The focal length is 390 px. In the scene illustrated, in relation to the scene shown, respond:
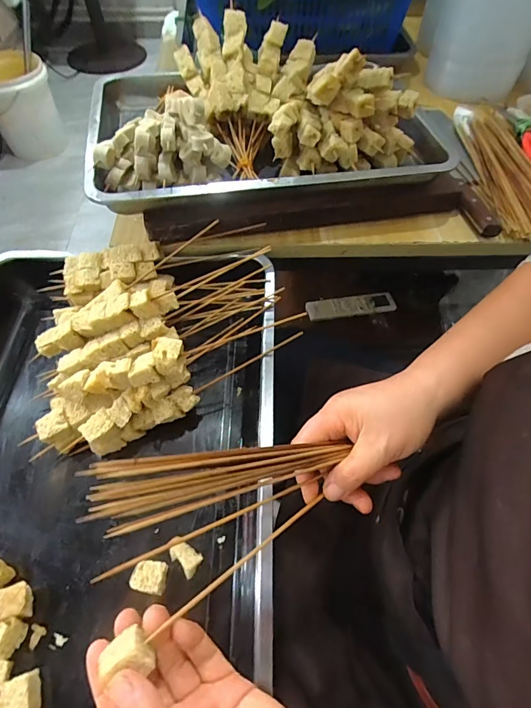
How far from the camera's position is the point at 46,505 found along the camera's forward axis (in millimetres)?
424

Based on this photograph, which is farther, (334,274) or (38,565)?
(334,274)

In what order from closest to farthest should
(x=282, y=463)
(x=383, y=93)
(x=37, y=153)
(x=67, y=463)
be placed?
(x=282, y=463) < (x=67, y=463) < (x=383, y=93) < (x=37, y=153)

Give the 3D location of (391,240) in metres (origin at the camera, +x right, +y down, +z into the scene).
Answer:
(0.177, -0.161, 0.544)

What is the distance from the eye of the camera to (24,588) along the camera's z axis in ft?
1.20

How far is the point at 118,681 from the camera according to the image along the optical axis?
0.782 feet

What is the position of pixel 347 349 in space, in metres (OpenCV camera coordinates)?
(0.159, -0.010, 0.764)

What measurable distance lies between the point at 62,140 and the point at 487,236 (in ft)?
6.52

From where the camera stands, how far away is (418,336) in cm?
81.0

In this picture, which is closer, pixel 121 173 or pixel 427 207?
pixel 121 173

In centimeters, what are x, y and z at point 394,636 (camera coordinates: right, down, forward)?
(11.6, 25.4, 36.6)

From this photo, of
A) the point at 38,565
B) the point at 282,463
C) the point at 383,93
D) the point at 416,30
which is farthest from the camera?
the point at 416,30

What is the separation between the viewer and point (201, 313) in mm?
491

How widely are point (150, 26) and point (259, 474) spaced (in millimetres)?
2783

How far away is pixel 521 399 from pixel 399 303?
635mm

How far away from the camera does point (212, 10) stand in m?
0.69

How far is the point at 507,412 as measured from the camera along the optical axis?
0.26 m

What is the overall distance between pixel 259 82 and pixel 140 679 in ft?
2.09

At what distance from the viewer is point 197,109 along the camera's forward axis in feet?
1.41

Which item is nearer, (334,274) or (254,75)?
(254,75)

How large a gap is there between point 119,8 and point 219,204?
2497 mm

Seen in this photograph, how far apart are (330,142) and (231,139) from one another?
136mm

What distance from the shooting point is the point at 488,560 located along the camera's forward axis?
0.796ft
